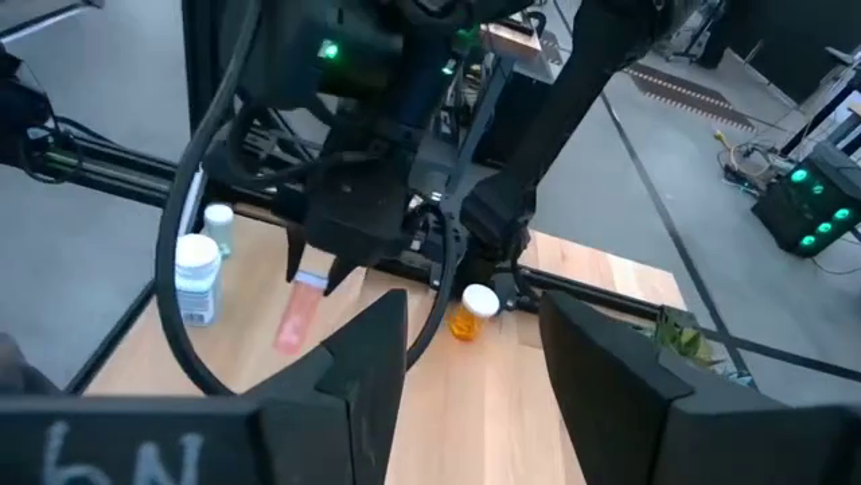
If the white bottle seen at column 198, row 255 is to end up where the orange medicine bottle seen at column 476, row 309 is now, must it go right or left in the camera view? Right
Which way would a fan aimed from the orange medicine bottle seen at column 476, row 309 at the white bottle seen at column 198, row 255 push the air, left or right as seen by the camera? Left
